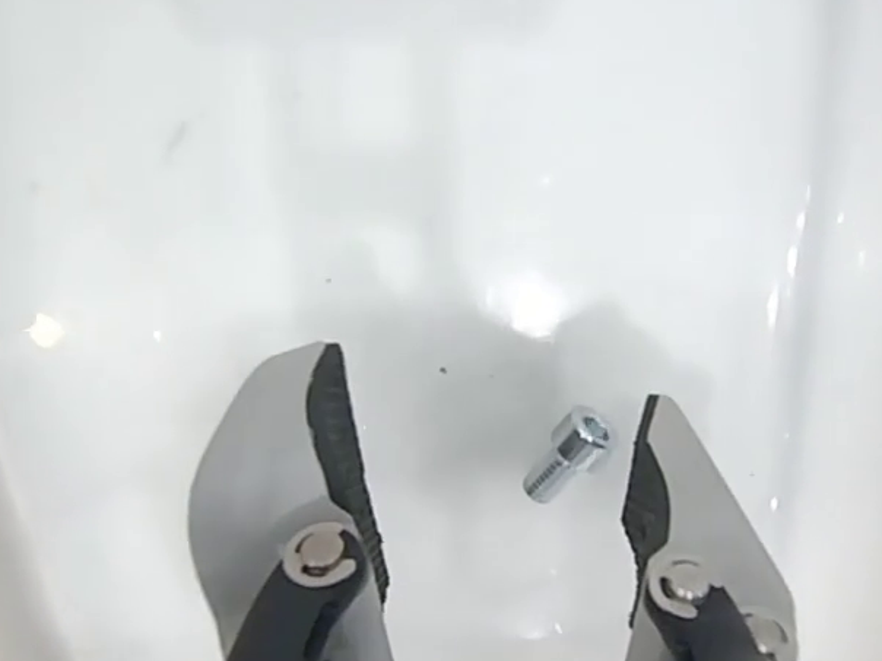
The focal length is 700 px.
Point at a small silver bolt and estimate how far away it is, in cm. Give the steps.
Location: (581, 435)
Opposite edges: (526, 493), (600, 419)
Apparent size = sqrt((600 - 526)^2 + (493 - 419)^2) = 105 px
Actual size: about 2.4 cm
Distance = focal length * actual size / apparent size = 700 * 2.4 / 105 = 16.0 cm
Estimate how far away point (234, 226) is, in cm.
13.4
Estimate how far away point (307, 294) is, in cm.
13.9
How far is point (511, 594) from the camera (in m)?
0.168
